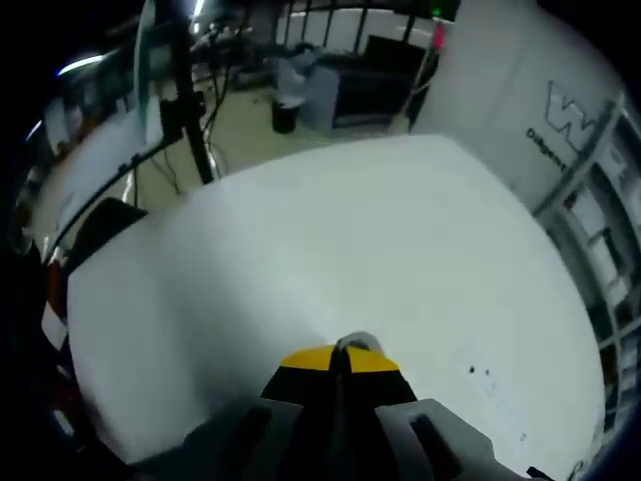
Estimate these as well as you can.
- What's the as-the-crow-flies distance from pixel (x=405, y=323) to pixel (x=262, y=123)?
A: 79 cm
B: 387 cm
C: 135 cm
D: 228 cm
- D
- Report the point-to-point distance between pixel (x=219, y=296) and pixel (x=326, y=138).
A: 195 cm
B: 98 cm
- A
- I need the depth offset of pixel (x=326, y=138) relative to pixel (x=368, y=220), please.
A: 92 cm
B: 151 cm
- B
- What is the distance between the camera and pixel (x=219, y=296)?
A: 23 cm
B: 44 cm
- A
